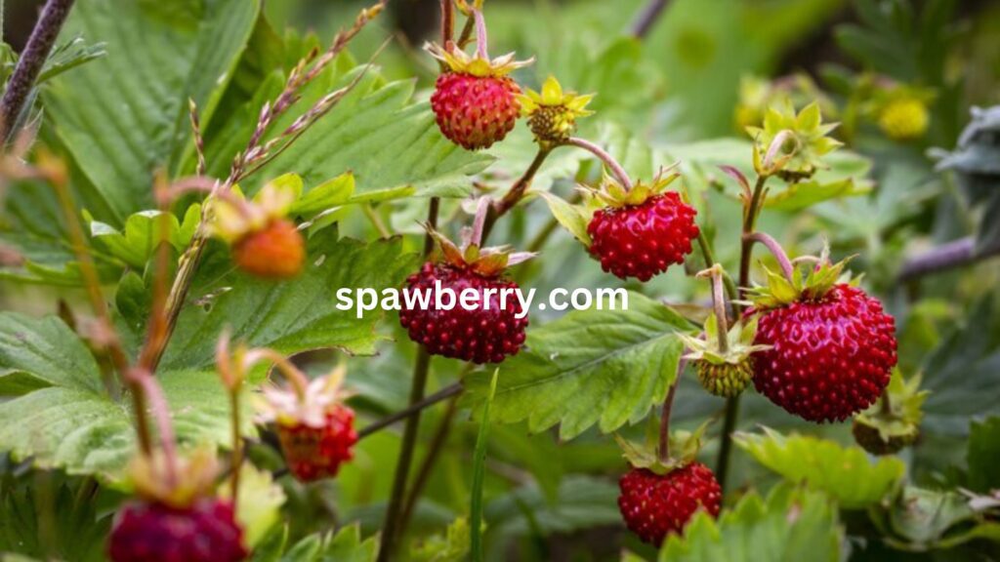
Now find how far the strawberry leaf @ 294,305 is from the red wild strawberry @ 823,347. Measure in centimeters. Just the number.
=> 5.4
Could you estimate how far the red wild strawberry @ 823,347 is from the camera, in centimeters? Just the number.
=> 17.2
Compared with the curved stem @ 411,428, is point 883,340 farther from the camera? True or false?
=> False.
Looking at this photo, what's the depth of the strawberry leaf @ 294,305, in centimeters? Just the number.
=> 18.5
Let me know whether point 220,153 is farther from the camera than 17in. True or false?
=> False.
